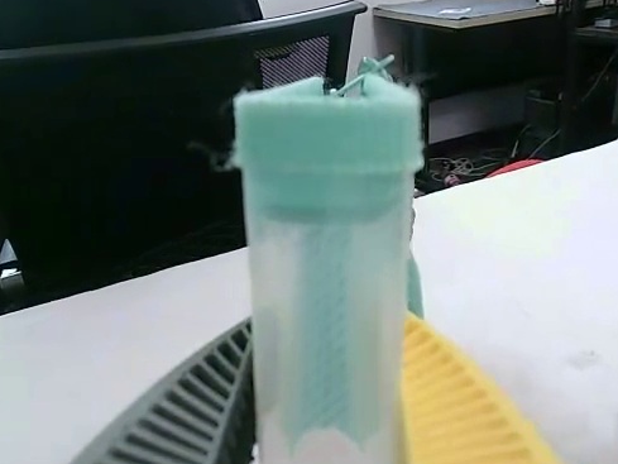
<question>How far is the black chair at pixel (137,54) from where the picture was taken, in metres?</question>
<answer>About 0.555 metres</answer>
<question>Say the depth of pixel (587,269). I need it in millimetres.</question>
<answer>About 457 millimetres</answer>
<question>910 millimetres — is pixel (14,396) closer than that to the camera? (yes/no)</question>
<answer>Yes</answer>
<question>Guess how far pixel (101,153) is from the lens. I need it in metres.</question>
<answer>About 0.629 metres</answer>
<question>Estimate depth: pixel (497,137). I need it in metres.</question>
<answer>About 2.754 metres</answer>
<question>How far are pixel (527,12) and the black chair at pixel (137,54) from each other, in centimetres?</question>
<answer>About 187.5 centimetres</answer>
